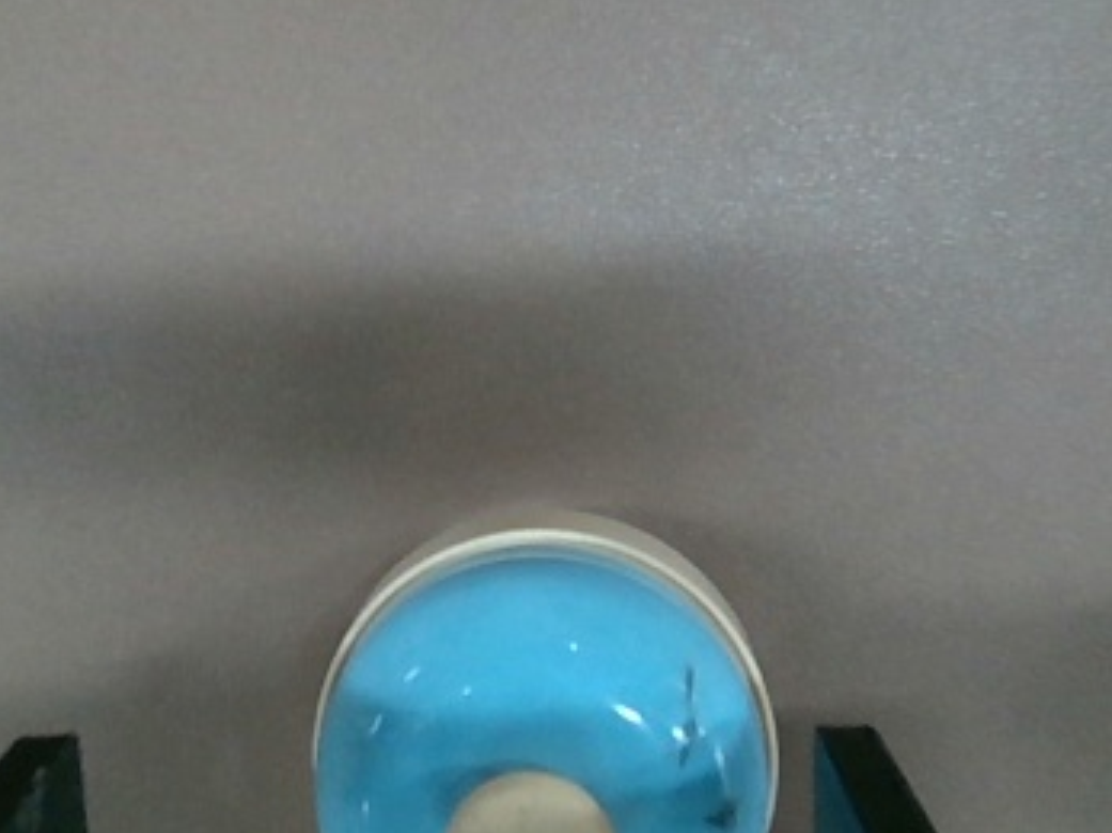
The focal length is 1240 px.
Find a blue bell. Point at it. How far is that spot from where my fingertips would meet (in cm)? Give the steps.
Where the fingertips would meet: pixel (447, 754), depth ≈ 16.4 cm
Blue bell: pixel (549, 783), depth ≈ 13.9 cm
Forward = object depth - fingertip depth = 13.9 - 16.4 = -2.5 cm
Right of the fingertips ≈ 1.3 cm
Down from the fingertips ≈ -0.6 cm
Distance = √(forward² + right² + down²) = √((-2.5)² + 1.3² + (-0.6)²) = 2.9 cm
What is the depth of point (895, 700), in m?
0.17
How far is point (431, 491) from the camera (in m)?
0.18
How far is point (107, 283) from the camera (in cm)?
18.0
